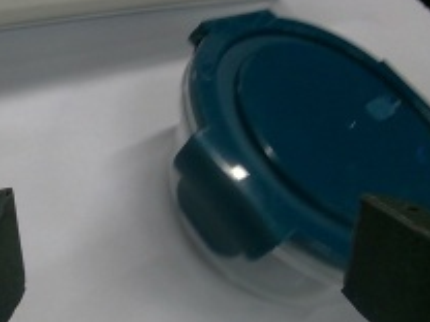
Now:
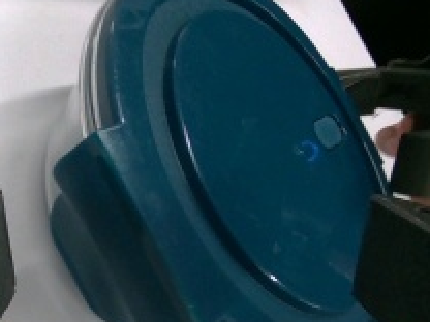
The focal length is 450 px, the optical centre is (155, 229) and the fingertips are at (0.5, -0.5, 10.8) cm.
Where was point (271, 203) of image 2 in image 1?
[329, 163]
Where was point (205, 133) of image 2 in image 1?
[271, 126]
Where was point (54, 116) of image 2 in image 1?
[169, 147]
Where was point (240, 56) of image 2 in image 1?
[292, 71]
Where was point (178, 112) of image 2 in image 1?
[248, 116]
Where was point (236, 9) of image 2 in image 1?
[289, 40]
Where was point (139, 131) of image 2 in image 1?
[222, 130]
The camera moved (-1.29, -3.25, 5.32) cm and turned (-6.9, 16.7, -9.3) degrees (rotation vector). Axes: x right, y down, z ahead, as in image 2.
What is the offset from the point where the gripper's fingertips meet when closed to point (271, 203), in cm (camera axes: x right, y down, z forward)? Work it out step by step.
In image 1: (329, 163)
Lens distortion: small
With the camera's turn undone = (329, 163) rotated by (6.9, -16.7, 9.3) degrees = (204, 130)
Parallax in y = 130 − 203 = -73 px
Pixels from centre = 130 − 229 = -99 px
Depth = (focal length × move down − pixels from centre × move ahead) / parallax = (450 × (-3.25) − (-99) × 5.32) / (-73) = (-1462.5 − (-526.68)) / (-73) = -935.82 / (-73) = 12.8 cm
Right of the camera = (x − centre x) × depth / focal length = (271 − 155) × 12.8 / 450 = 3.3 cm
Down from the camera = (y − centre y) × depth / focal length = (203 − 229) × 12.8 / 450 = -0.7 cm
From the fingertips = (right, down, depth) − fingertips = (3.3, -0.7, 12.8) − (0.5, -0.5, 10.8) = (2.8, -0.2, 2.0) cm
Would closing now pinch that exact spot? no
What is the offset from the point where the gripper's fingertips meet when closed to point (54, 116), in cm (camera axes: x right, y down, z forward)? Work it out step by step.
In image 1: (169, 147)
Lens distortion: small
With the camera's turn undone = (169, 147) rotated by (6.9, -16.7, 9.3) degrees = (53, 78)
Parallax in y = 78 − 116 = -38 px
Pixels from centre = 78 − 229 = -151 px
Depth = (focal length × move down − pixels from centre × move ahead) / parallax = (450 × (-3.25) − (-151) × 5.32) / (-38) = (-1462.5 − (-803.32)) / (-38) = -659.18 / (-38) = 17.3 cm
Right of the camera = (x − centre x) × depth / focal length = (54 − 155) × 17.3 / 450 = -3.9 cm
Down from the camera = (y − centre y) × depth / focal length = (116 − 229) × 17.3 / 450 = -4.3 cm
From the fingertips = (right, down, depth) − fingertips = (-3.9, -4.3, 17.3) − (0.5, -0.5, 10.8) = (-4.4, -3.8, 6.5) cm
Would closing now pinch that exact spot? no
